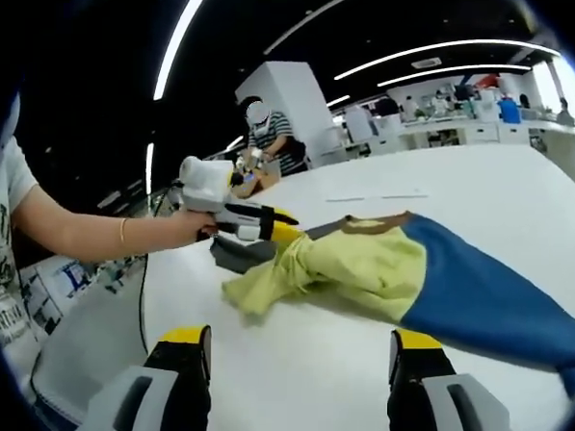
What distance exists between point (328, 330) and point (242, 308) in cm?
13.5

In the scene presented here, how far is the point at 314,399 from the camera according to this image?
113 millimetres

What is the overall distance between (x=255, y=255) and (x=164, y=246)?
19.6cm

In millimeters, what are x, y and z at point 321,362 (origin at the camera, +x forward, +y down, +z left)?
(148, 132, -29)

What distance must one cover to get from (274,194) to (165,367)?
0.993 meters

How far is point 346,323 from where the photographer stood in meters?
0.179

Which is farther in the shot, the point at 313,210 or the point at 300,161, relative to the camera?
the point at 300,161

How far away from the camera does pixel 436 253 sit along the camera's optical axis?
0.201m

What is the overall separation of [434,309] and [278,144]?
165.1 cm

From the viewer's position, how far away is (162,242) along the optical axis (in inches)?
10.04

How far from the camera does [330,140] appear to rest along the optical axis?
2.639 meters

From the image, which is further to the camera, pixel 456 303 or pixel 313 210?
pixel 313 210

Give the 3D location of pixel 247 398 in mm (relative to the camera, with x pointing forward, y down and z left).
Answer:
(129, 167, 41)

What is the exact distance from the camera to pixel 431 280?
0.555ft

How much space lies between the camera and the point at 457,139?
3104 millimetres

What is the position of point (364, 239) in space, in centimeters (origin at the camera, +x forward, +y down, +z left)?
(30.8, 3.6, -12.3)

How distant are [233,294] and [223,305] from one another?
26mm

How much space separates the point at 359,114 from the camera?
2169 mm

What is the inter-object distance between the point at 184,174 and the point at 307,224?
0.306 m

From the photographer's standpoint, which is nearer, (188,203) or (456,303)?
(456,303)

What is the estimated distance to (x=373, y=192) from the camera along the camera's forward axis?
49.9cm

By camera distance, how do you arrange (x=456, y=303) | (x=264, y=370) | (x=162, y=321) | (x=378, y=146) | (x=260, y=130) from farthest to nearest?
(x=378, y=146), (x=260, y=130), (x=162, y=321), (x=264, y=370), (x=456, y=303)

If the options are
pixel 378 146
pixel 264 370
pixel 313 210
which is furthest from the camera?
pixel 378 146
